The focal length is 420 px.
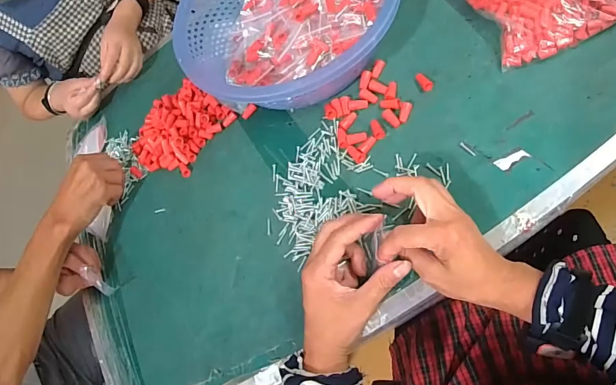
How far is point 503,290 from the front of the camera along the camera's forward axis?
1.015ft

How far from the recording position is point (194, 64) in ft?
1.519

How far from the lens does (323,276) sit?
357 millimetres

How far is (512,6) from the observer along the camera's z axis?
398mm

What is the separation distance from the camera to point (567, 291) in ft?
0.931

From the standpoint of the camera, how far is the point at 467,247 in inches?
12.38

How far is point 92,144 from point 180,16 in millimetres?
309

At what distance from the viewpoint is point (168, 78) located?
2.151 ft

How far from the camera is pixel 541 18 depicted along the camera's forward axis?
0.377 m

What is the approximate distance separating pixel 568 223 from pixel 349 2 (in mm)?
420

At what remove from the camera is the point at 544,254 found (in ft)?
1.719

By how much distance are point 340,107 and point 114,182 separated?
13.03 inches

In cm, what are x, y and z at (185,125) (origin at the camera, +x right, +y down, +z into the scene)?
(-17.2, -8.7, 55.9)

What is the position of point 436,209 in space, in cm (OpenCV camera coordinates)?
(10.6, 1.5, 33.5)

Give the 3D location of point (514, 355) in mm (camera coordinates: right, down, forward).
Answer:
(219, 191, 404)
